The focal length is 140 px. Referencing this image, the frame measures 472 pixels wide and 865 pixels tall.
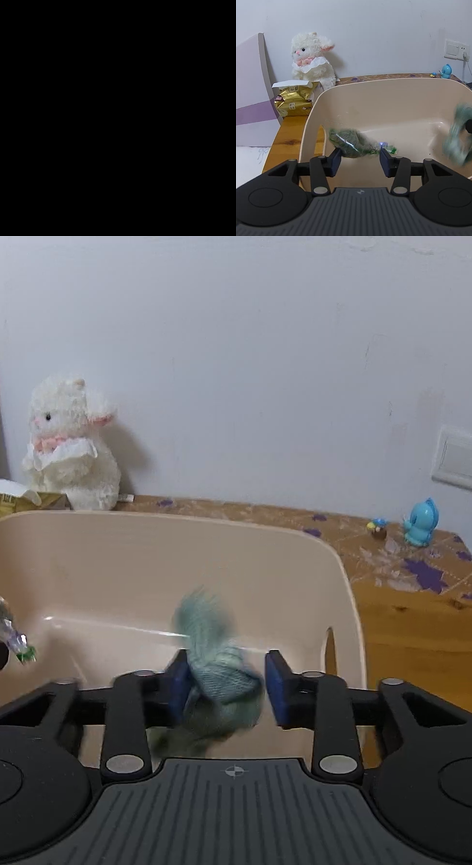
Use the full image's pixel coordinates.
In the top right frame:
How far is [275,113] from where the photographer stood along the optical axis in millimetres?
520

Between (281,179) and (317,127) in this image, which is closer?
(281,179)

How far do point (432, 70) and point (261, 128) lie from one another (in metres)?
0.871

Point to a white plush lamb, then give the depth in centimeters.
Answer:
(313,58), 39.4 centimeters

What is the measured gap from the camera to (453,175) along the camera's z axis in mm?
62

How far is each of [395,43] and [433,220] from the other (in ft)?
1.837

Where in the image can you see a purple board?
(242, 90)

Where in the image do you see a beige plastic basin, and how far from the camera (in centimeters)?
[378, 81], 23.9 centimeters

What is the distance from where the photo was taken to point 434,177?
6.4cm

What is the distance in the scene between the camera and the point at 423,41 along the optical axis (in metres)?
0.446

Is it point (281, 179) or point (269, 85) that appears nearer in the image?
point (281, 179)

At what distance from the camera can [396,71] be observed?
21.30 inches

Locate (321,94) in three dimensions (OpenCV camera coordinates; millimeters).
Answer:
(-54, -39, 221)

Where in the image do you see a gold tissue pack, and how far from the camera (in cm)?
(293, 101), 36.1 cm

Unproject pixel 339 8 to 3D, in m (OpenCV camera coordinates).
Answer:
(-0.058, -0.393, 0.369)

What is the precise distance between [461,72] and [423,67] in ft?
0.842

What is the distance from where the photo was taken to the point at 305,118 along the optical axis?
1.233ft

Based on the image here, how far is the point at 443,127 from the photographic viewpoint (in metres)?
0.276

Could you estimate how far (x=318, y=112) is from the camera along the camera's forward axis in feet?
0.685

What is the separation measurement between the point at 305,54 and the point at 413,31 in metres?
0.414

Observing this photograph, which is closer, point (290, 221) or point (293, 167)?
point (290, 221)
